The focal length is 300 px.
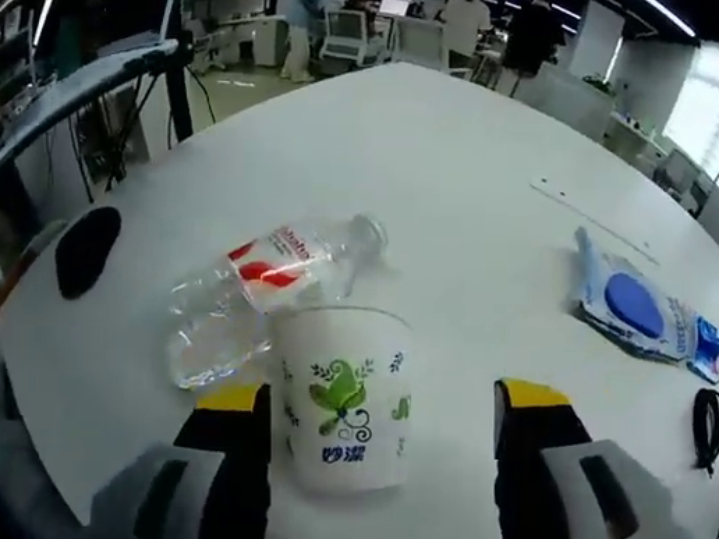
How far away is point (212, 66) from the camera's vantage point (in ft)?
10.50

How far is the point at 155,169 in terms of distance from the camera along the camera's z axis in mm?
293

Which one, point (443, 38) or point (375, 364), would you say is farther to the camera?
point (443, 38)

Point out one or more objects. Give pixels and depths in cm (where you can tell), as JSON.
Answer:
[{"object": "plastic bottle", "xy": [255, 294], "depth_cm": 14.4}, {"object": "table", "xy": [417, 176], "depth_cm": 32.4}, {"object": "paper cup", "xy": [342, 396], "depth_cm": 11.1}, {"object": "cable", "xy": [709, 422]}]

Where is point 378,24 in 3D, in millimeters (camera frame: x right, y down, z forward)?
(119, -2223, 1988)

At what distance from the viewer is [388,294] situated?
215 millimetres

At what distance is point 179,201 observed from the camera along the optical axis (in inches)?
10.17

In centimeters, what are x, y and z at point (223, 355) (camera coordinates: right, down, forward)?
(-8.6, 5.4, 16.5)

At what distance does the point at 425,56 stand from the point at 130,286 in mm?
2280

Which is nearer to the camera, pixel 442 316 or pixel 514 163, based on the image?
pixel 442 316

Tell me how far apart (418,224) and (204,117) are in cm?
266.6

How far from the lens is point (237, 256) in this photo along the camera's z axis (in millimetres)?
153

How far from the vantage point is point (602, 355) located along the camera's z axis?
0.619 feet

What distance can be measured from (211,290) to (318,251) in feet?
0.23

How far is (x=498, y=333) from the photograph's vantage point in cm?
20.0

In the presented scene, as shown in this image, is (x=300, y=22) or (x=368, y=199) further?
(x=300, y=22)

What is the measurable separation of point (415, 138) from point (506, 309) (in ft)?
0.94

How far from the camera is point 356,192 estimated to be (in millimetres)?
289
